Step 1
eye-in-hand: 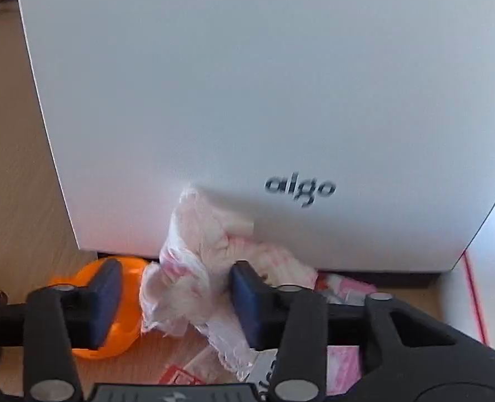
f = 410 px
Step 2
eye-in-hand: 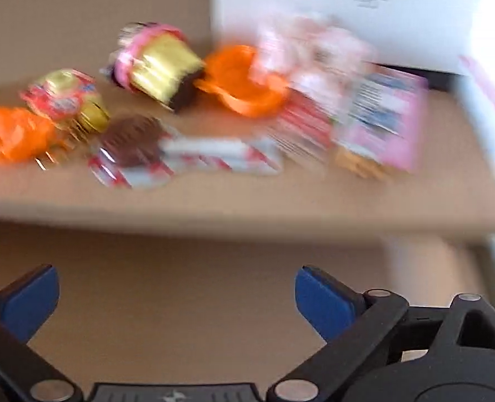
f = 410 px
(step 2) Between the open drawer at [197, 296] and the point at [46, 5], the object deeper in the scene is the point at [46, 5].
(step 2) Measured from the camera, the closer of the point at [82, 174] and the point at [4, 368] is the point at [4, 368].
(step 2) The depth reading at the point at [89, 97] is 255 mm.
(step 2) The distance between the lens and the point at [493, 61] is 254 mm.
